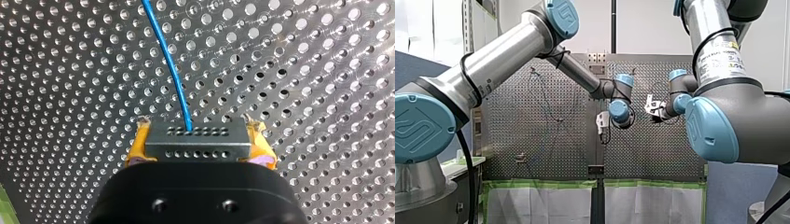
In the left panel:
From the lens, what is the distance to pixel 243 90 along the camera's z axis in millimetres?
302

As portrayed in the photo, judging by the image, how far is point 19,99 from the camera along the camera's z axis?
1.210 feet

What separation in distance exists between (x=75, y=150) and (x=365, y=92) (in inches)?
13.83

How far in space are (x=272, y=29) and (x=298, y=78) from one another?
0.182 ft

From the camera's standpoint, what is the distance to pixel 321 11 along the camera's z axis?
0.253 m

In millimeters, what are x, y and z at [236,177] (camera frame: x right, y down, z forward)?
(11, 17, 83)

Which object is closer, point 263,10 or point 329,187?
point 263,10

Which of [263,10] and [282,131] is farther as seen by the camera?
[282,131]

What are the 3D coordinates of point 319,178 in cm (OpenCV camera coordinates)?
(13.8, 6.7, 32.0)

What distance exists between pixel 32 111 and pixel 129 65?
16.5cm

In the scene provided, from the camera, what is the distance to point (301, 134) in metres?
0.305

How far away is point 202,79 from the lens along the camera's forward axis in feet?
1.016

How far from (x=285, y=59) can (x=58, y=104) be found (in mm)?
276

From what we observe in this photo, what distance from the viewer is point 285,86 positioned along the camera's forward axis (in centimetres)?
28.8

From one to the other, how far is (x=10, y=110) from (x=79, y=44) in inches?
6.20

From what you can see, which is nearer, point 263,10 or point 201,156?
point 201,156

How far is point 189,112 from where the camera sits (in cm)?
33.1

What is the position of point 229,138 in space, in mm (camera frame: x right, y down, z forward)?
(12, 7, 111)

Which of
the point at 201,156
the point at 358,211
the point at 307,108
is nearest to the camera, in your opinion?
the point at 201,156

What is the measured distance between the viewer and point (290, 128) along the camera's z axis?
1.005 ft

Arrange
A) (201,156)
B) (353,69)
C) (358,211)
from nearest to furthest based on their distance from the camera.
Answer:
(201,156) < (353,69) < (358,211)

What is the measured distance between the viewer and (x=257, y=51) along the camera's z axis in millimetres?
282

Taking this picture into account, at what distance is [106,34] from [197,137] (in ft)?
0.764
